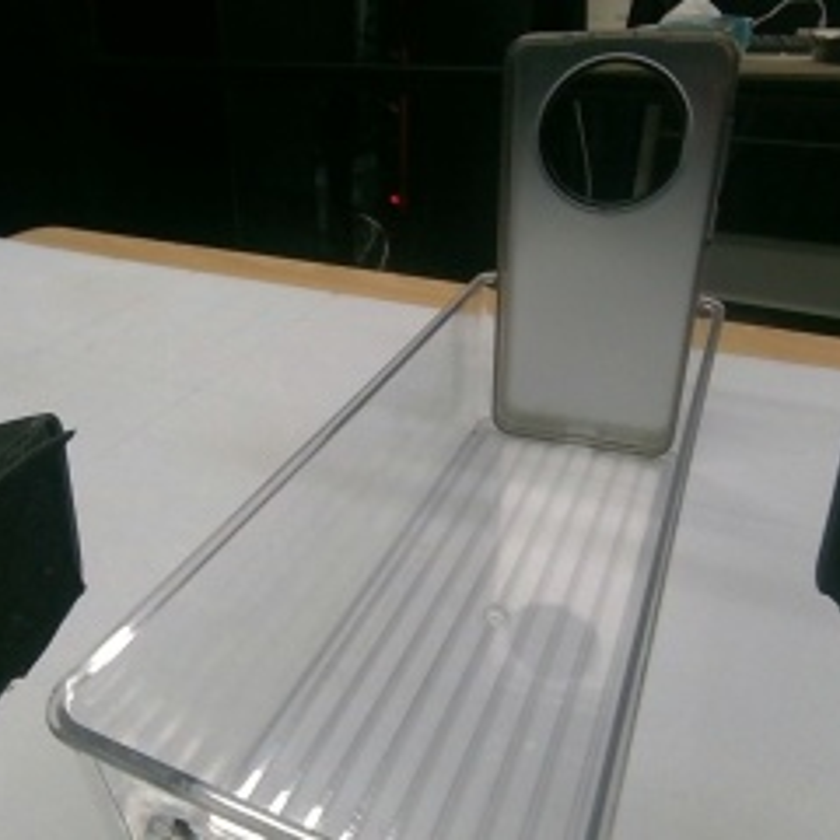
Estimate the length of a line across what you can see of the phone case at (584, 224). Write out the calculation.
Real size ≈ 7.9 cm
Opposite edges: (500, 211), (704, 243)
Apparent size = √((704 − 500)² + (243 − 211)²) = 206 px
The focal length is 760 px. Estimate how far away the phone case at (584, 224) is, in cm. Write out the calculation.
Depth = focal length × real size ÷ apparent size = 760 × 7.9 ÷ 206 = 29.1 cm
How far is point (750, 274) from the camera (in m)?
1.635
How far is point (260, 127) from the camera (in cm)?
157.3
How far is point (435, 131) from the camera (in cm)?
196.0
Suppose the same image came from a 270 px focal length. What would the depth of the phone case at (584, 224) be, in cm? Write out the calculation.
Depth = focal length × real size ÷ apparent size = 270 × 7.9 ÷ 206 = 10.4 cm
